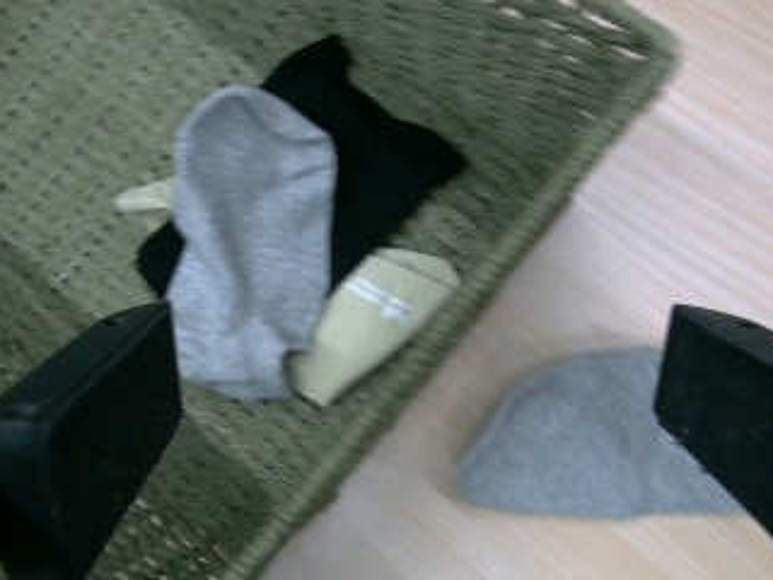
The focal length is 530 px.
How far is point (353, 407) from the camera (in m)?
0.259
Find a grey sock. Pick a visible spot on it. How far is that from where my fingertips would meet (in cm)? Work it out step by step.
Where the fingertips would meet: at (410, 320), depth ≈ 11.2 cm
Grey sock: at (573, 453), depth ≈ 24.7 cm
Forward = object depth - fingertip depth = 24.7 - 11.2 = 13.5 cm
Right of the fingertips ≈ 8.8 cm
Down from the fingertips ≈ 7.1 cm
Straight-line distance = sqrt(forward^2 + right^2 + down^2) = sqrt(13.5^2 + 8.8^2 + 7.1^2) = 17.6 cm
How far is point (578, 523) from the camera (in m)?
0.243
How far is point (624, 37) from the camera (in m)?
0.152
